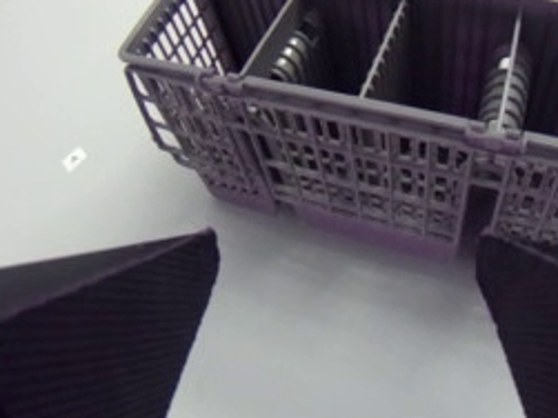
**How far off is the basket at (392, 123) from point (321, 367), in inches?**
approx. 5.2 inches

**Give me the range from the camera to the basket at (392, 123). Answer in inches.**
approx. 6.6 inches

**Depth check: is point (394, 285) in front of point (3, 112) from the camera's point of view? Answer yes or no.**
yes

**Point (203, 163) nearer to the lens than point (545, 12)? Answer yes or no.**
no

**In three-dimensional space, how far apart are point (545, 12) and point (394, 285), in inches?**
approx. 6.0 inches

